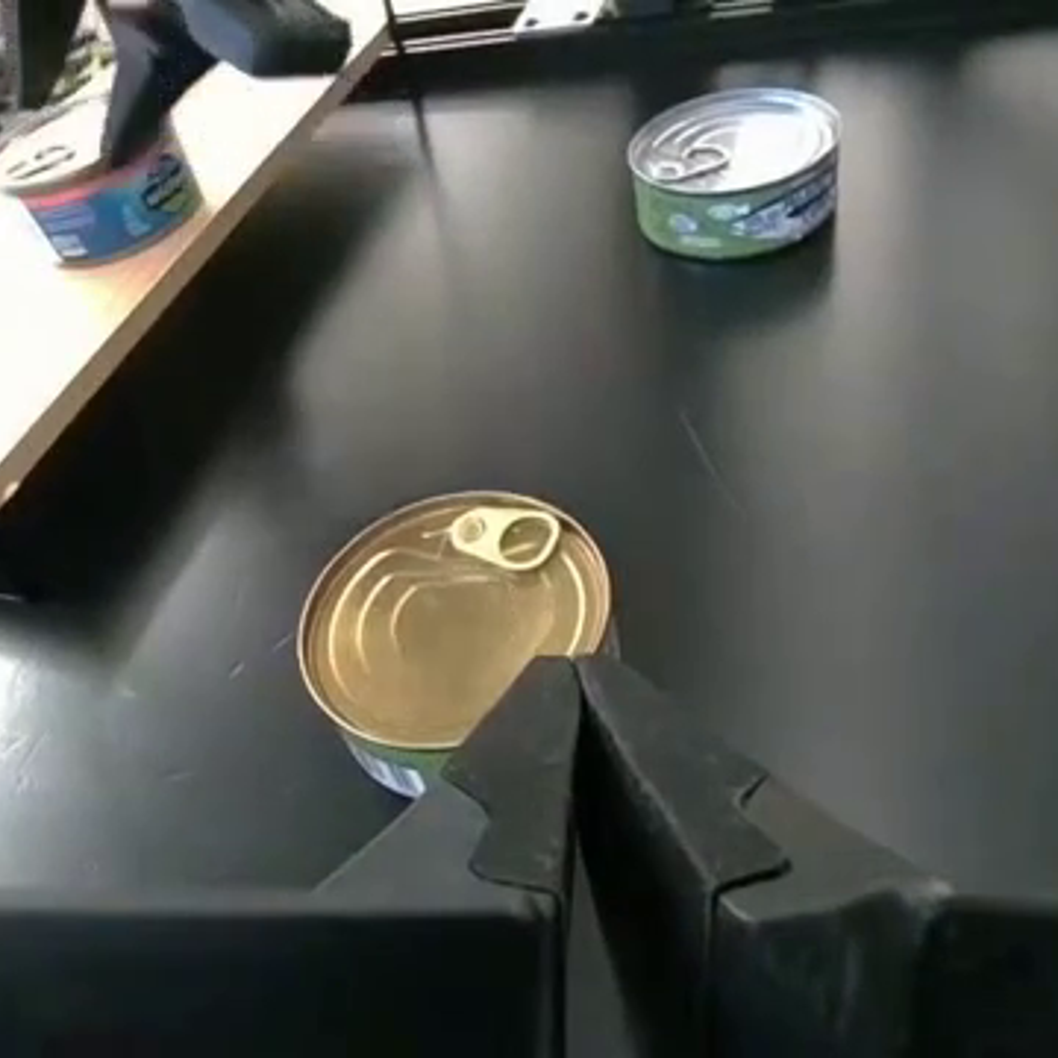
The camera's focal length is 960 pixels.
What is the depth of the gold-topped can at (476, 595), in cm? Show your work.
Actual span ≈ 8.5 cm
Edges: (326, 712), (572, 521)
Span in pixels = √((572 − 326)² + (712 − 521)²) = 311 px
Distance = focal length × actual span / span in pixels = 960 × 8.5 / 311 = 26.2 cm
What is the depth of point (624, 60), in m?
0.538
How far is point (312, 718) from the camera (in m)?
0.284
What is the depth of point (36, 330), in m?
0.396
